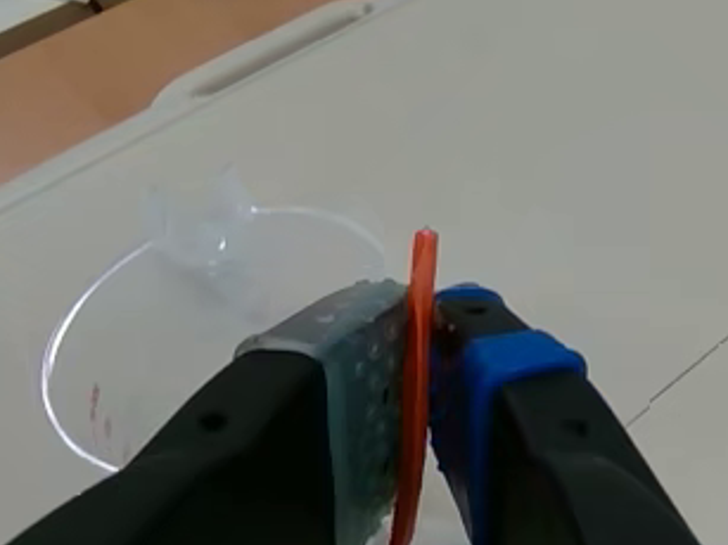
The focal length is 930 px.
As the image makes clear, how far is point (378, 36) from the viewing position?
1.527ft

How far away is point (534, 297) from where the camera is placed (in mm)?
346

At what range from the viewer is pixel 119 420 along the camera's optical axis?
0.343 meters

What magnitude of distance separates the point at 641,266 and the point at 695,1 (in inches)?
6.91

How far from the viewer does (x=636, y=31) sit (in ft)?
1.434

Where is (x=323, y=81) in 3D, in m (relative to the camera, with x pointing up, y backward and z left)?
(0.089, -0.447, 0.017)

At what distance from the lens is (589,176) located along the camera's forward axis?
38.1cm

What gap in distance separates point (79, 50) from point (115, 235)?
0.553 meters

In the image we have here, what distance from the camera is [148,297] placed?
0.378 metres

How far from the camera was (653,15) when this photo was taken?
443 mm

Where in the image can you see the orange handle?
(423, 271)

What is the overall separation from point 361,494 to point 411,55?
364 mm

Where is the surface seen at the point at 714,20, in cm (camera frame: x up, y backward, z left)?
(12.3, -43.4, -17.0)

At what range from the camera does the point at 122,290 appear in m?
0.383

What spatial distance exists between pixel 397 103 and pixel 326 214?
73mm

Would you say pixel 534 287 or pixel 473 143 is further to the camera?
pixel 473 143

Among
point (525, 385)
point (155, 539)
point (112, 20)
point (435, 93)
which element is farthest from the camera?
point (112, 20)

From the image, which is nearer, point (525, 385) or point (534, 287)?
point (525, 385)
